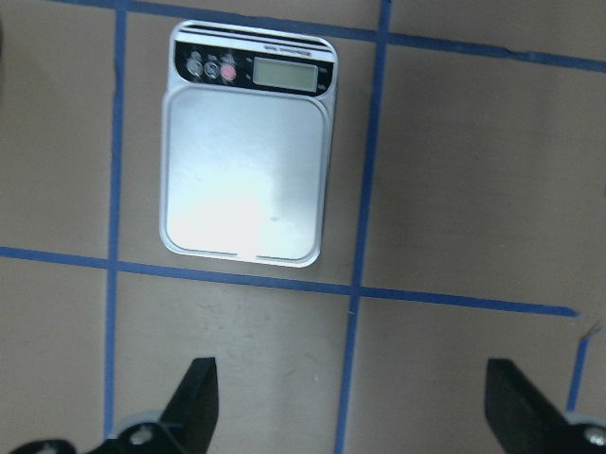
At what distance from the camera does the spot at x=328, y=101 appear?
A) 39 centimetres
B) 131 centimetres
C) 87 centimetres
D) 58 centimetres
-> A
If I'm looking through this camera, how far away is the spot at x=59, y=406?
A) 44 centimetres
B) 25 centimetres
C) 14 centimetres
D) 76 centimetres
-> A
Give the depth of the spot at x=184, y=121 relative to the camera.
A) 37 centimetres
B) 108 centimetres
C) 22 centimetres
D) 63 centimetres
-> A
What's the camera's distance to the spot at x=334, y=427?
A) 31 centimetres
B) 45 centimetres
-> B
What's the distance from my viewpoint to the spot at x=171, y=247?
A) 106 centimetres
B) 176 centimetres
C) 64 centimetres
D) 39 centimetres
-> D
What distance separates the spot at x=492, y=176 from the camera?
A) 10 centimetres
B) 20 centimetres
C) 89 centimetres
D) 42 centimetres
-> D
